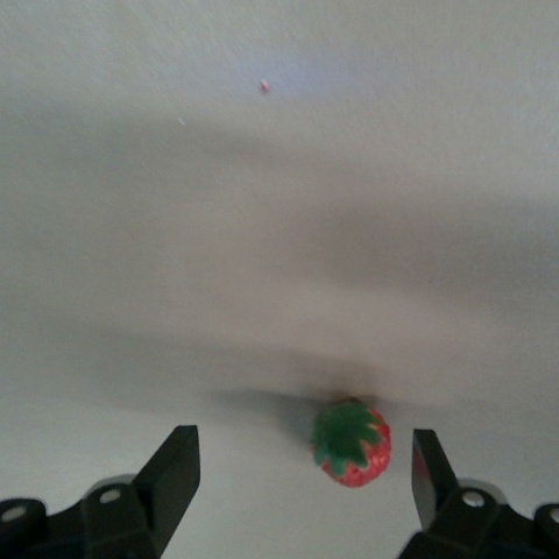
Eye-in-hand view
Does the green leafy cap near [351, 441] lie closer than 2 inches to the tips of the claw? Yes
